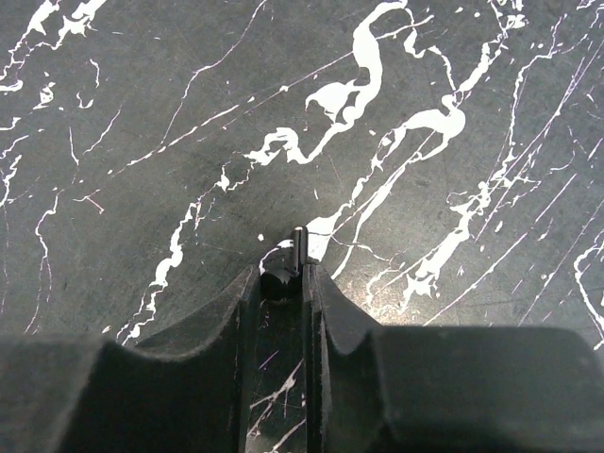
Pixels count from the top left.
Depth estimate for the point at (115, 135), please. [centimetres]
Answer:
Approx. 16.0 cm.
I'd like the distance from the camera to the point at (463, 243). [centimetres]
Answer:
Approx. 15.6 cm.
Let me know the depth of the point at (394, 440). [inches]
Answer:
Approx. 1.2 in.
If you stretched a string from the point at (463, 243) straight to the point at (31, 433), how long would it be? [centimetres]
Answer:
Approx. 15.6 cm.
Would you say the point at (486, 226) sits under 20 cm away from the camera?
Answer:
Yes.
